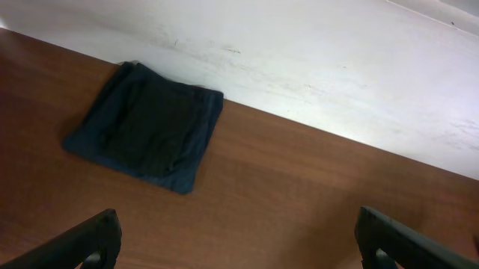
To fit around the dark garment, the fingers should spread 10.0 inches.
